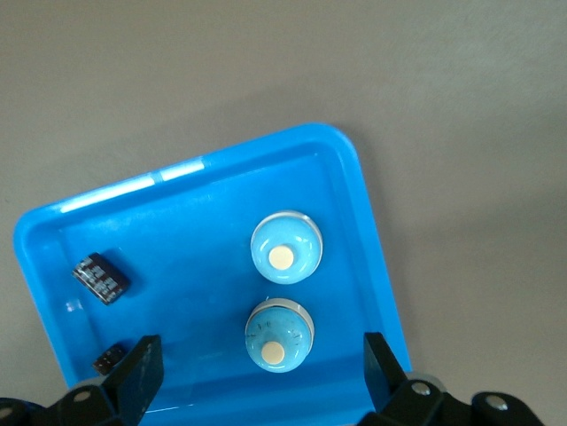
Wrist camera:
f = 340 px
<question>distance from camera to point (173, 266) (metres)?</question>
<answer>0.334 metres</answer>
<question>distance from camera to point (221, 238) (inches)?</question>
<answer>12.7 inches</answer>
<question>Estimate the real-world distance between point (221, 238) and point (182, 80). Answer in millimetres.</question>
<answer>147 millimetres</answer>
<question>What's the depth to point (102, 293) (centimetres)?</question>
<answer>31.5 centimetres</answer>
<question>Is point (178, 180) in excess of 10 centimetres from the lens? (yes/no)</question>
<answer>yes</answer>
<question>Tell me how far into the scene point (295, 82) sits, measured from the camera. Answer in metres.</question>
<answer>0.293 metres</answer>
